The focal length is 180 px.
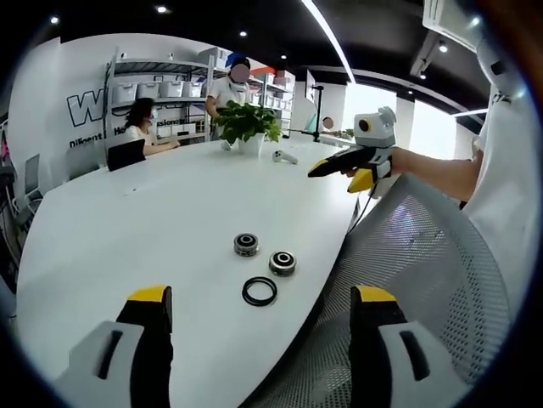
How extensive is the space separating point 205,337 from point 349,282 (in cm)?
21.4

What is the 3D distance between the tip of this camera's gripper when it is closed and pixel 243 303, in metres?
0.119

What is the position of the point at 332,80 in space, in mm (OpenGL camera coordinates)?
(2034, 4026, -4388)

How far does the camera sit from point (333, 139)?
10.588 feet

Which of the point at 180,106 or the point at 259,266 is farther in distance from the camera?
the point at 180,106

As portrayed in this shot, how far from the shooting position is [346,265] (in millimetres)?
279

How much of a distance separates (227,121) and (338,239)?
2.613 feet

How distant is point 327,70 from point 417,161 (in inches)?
224.14

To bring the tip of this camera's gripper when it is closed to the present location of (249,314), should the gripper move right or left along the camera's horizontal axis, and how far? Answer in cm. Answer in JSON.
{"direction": "left", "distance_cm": 2.7}

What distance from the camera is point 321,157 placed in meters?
1.094

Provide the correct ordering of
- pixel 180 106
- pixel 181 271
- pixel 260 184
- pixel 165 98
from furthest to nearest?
pixel 180 106
pixel 165 98
pixel 260 184
pixel 181 271

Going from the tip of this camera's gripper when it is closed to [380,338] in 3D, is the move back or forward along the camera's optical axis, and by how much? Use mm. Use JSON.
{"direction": "back", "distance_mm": 65}

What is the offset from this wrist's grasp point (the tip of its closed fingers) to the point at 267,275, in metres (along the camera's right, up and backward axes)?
(-0.004, -0.044, -0.139)

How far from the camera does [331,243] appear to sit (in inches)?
13.19

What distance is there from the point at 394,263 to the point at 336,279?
0.106 m

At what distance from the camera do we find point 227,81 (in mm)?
1314

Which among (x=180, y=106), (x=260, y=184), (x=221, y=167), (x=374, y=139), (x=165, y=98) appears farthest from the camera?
(x=180, y=106)

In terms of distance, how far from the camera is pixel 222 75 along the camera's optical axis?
8.029ft

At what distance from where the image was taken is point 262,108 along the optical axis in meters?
0.886

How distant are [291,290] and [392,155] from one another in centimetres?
29.3

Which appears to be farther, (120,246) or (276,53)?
(276,53)

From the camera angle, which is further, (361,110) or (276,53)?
(361,110)

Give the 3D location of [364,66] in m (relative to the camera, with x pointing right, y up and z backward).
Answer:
(2.496, 3.637, -3.058)

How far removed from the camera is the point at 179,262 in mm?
255

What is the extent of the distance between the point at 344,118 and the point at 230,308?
19.167ft

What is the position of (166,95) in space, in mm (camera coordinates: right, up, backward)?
(-1248, 1371, -1629)

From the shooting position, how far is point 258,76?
316.1 centimetres
